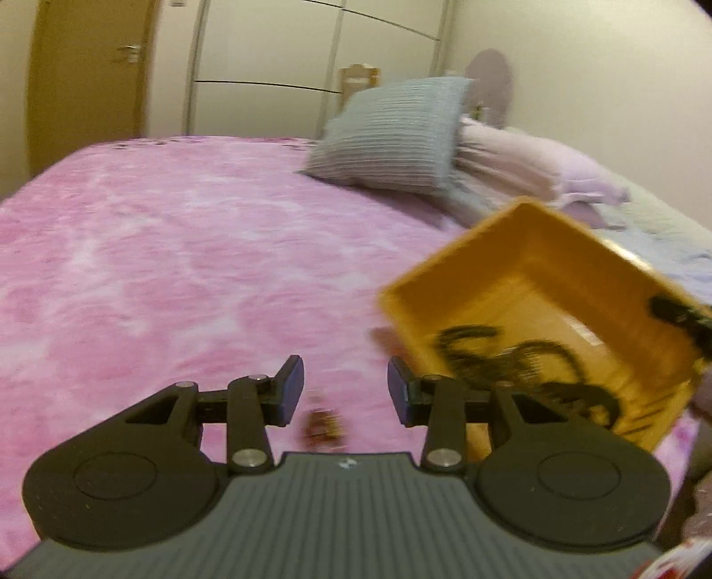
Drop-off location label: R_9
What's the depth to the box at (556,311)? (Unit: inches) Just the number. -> 11.3
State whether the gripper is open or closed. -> The gripper is open.
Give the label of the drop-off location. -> The drop-off location label is R_9.
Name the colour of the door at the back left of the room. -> brown
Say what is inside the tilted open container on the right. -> dark, curved cable-like items
